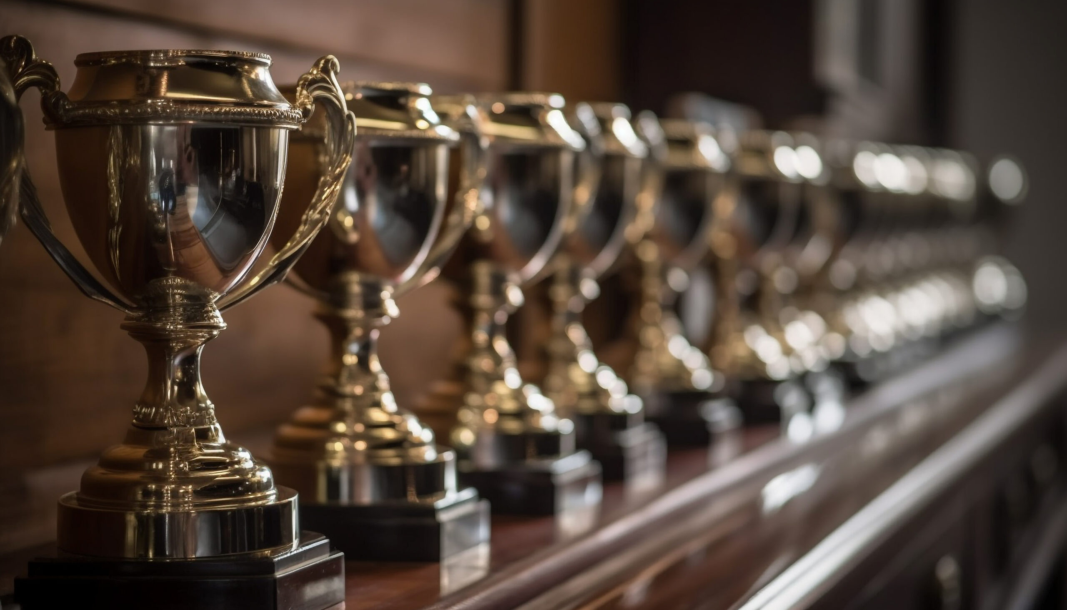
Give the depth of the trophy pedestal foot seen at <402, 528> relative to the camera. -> 126 centimeters
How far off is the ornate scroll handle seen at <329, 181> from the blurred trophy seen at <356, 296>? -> 16 centimeters
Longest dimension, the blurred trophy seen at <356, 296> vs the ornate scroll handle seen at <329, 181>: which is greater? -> the blurred trophy
